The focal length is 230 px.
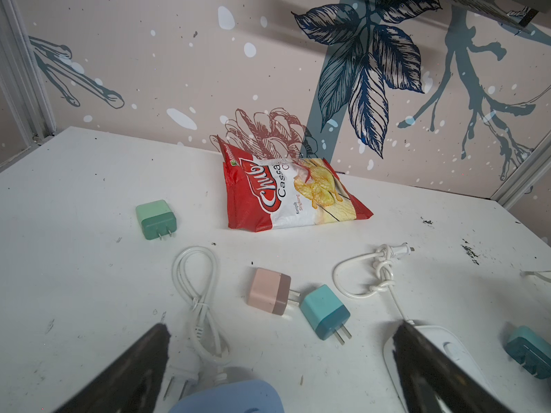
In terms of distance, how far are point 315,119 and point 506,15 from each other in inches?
13.29

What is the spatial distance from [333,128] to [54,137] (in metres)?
0.57

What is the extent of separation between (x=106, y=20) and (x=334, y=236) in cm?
53.4

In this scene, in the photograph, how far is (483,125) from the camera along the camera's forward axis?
0.58 metres

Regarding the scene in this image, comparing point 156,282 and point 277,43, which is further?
point 277,43

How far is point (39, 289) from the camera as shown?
0.25m

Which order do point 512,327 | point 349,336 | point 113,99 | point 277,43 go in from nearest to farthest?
1. point 349,336
2. point 512,327
3. point 277,43
4. point 113,99

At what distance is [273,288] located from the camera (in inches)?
10.97

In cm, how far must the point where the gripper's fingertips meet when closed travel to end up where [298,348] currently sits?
19.5

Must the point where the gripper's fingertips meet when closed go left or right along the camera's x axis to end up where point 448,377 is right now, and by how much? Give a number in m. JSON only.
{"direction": "right", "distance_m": 0.048}

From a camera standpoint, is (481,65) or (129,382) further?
(481,65)

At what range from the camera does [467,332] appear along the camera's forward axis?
1.066 ft

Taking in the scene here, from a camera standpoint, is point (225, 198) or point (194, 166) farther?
point (194, 166)

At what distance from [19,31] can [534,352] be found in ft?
2.96

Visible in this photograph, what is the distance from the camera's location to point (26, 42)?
41.2 centimetres

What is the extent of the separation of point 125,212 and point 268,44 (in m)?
0.38

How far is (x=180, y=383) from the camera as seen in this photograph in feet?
0.70

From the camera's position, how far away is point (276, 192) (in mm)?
390

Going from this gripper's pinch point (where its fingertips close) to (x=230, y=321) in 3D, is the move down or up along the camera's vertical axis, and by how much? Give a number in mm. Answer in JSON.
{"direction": "down", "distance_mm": 73}

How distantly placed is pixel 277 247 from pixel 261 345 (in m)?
0.13

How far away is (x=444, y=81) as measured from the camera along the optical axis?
1.678 ft

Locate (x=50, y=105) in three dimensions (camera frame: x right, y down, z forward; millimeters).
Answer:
(-453, -191, 473)

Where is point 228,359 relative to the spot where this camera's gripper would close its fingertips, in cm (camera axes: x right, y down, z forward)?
(-4.8, 9.3, 14.0)

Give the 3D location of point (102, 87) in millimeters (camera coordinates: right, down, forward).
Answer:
(-344, -221, 464)

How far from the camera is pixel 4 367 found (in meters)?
0.20

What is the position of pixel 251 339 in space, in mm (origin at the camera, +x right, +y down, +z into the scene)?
(-25, 136, 258)

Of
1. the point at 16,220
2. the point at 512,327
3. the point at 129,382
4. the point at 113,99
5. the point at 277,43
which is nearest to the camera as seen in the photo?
the point at 129,382
